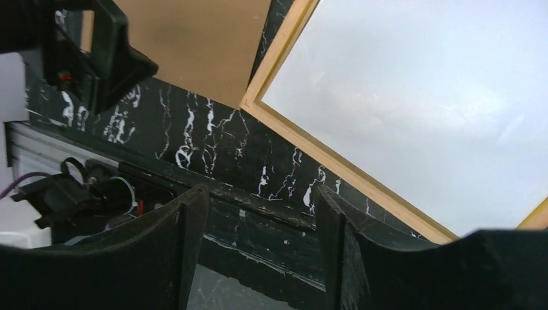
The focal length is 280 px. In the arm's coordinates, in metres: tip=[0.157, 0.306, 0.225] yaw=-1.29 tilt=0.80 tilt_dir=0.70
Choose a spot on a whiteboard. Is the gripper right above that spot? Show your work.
Whiteboard: pixel (410, 82)
Spot straight below the gripper: (330, 147)
Error right in the picture ≈ 0.081 m
Error up in the picture ≈ 0.072 m
Picture right, in the arm's axes = (cos(yaw), sin(yaw)) = (cos(-1.29), sin(-1.29)) = (0.277, -0.961)
Picture up, in the arm's axes = (-sin(yaw), cos(yaw)) = (0.961, 0.277)
Move = error right × picture right + error up × picture up = 0.081 × (0.277, -0.961) + 0.072 × (0.961, 0.277) = (0.092, -0.058) m
Goal = tip + move = (0.157, 0.306) + (0.092, -0.058) = (0.249, 0.248) m
Distance to move = √(0.092² + (-0.058)²) = 0.109 m
Lined up (within 0.02 m)? 0.109 ≥ 0.02, so no
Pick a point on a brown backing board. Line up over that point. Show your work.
Brown backing board: pixel (196, 35)
Spot straight below the gripper: (330, 147)
Error right in the picture ≈ -0.183 m
Error up in the picture ≈ 0.144 m
Picture right, in the arm's axes = (cos(yaw), sin(yaw)) = (cos(-1.29), sin(-1.29)) = (0.277, -0.961)
Picture up, in the arm's axes = (-sin(yaw), cos(yaw)) = (0.961, 0.277)
Move = error right × picture right + error up × picture up = -0.183 × (0.277, -0.961) + 0.144 × (0.961, 0.277) = (0.088, 0.216) m
Goal = tip + move = (0.157, 0.306) + (0.088, 0.216) = (0.245, 0.522) m
Distance to move = √(0.088² + 0.216²) = 0.233 m
Lined up before the move (within 0.02 m)? 0.233 ≥ 0.02, so no
